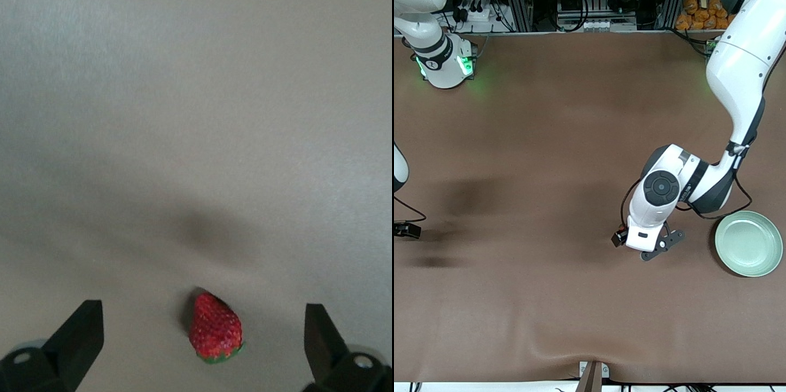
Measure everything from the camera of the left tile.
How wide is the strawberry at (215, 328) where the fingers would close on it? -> 34 mm
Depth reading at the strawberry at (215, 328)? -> 198 mm
